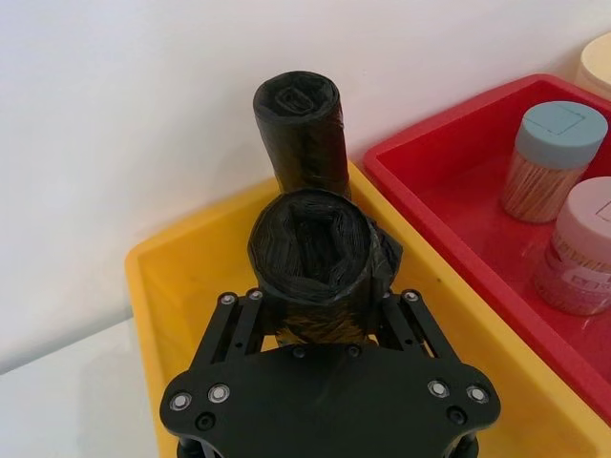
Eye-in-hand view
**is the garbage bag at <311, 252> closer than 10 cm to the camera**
No

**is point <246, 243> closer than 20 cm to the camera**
No

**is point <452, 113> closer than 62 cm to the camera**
Yes

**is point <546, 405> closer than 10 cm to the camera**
No

